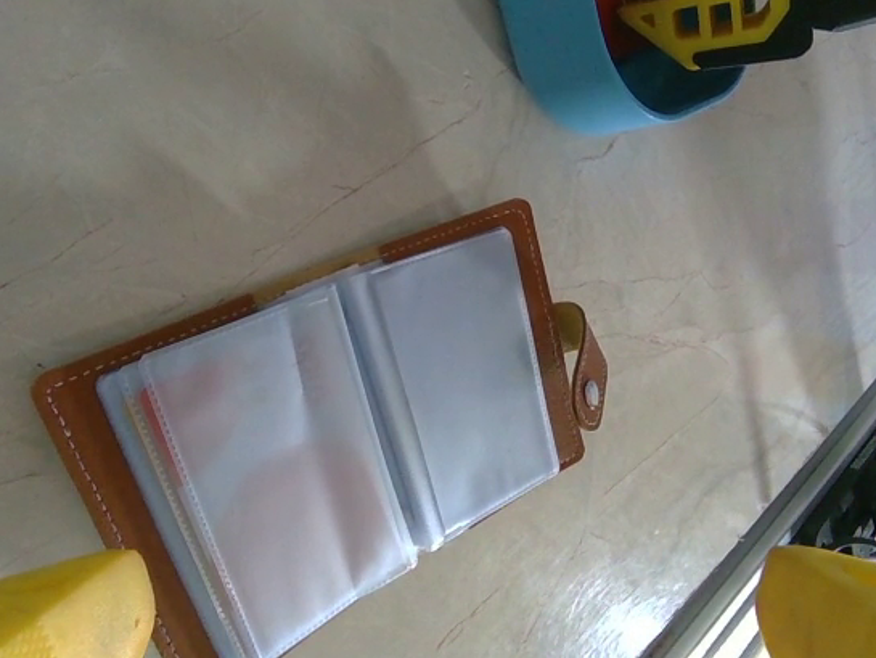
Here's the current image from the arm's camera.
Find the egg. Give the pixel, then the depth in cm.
no egg in this image
You're trying to reach the card holder located at x=344, y=440. Move left or right?
left
